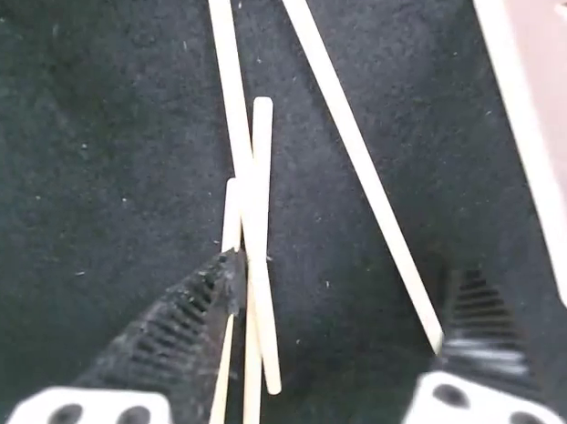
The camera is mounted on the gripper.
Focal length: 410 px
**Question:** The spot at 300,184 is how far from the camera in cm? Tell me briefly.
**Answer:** Maybe 13.5 centimetres.

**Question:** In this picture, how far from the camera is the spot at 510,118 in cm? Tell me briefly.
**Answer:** I'd estimate 13.8 centimetres.

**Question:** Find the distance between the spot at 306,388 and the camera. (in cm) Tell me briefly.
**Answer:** I'd estimate 15.2 centimetres.

